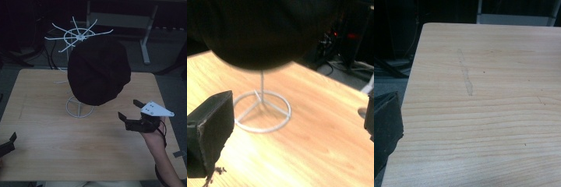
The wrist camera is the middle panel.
From the viewpoint of this photo, pixel (335, 59) is 2155 millimeters away.
From the lens, pixel (320, 129) is about 356 millimeters away.
Of pixel (276, 156) and pixel (307, 127), the camera is farther from pixel (307, 127).
The image puts pixel (281, 134) at a depth of 337 millimeters.
From the camera's viewpoint, the closer of pixel (347, 146) and pixel (244, 111) is pixel (347, 146).
